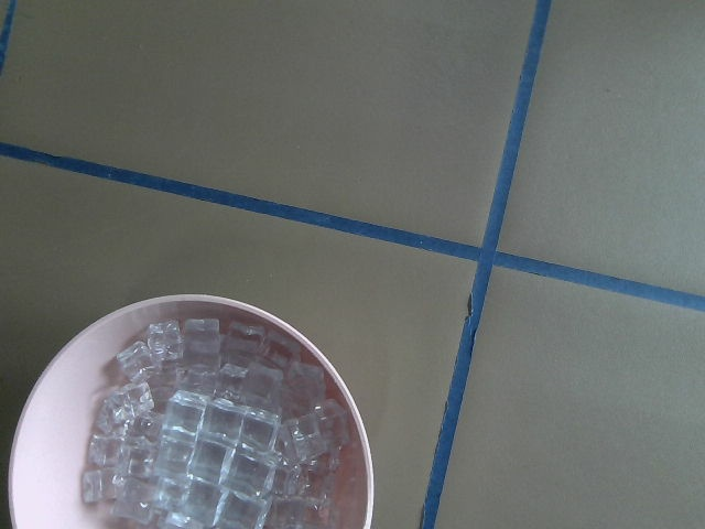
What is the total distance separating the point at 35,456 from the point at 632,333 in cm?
38.9

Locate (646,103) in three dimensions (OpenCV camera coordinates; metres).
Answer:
(0.208, -0.114, 0.362)

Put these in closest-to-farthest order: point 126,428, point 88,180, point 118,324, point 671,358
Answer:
point 118,324, point 126,428, point 671,358, point 88,180

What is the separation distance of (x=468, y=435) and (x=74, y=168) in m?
0.36

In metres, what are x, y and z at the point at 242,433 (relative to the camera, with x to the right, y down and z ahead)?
(-0.068, 0.105, 0.313)

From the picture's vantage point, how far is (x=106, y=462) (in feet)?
1.07

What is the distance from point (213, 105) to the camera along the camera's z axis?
1.270ft

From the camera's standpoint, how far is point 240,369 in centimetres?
32.2

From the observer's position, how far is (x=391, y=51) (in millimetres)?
379

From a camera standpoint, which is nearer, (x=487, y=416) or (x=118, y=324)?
(x=118, y=324)

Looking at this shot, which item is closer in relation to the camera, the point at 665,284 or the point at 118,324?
the point at 118,324

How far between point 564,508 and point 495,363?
0.11 m

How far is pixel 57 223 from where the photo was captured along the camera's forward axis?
391mm

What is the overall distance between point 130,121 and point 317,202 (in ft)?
0.52

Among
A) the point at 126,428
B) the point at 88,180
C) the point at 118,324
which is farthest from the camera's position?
the point at 88,180

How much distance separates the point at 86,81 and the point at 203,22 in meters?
0.10

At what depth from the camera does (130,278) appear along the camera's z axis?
38.4cm

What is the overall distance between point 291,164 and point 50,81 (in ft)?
0.67

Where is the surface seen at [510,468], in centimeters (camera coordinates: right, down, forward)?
(10.9, 14.4, 35.5)

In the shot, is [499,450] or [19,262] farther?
[19,262]

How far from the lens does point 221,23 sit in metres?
0.39

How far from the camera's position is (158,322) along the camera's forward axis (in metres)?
0.32

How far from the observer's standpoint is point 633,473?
0.35m
